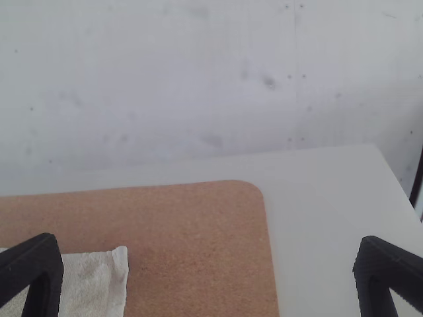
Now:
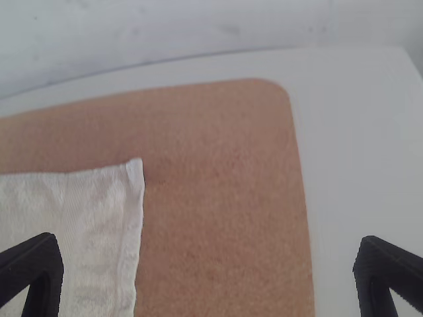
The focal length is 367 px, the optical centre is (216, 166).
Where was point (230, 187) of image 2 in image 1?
[207, 274]
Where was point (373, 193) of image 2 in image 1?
[341, 276]
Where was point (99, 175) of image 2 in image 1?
[87, 258]
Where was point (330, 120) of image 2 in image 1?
[301, 215]
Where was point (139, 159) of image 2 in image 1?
[125, 247]
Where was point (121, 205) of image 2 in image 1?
[107, 285]
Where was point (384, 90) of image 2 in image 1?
[354, 185]
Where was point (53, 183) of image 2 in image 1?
hidden
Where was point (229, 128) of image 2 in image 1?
[207, 224]
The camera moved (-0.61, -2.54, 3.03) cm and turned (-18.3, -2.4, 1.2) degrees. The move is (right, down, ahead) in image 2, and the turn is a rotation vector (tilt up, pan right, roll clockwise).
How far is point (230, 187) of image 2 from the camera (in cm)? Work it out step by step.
Match in image 1: (207, 274)
Lens distortion: too large to triangulate
Estimated depth ≈ 31.8 cm
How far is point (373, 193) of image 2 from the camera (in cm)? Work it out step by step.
Match in image 1: (341, 276)
Lens distortion: too large to triangulate
Estimated depth ≈ 29.7 cm
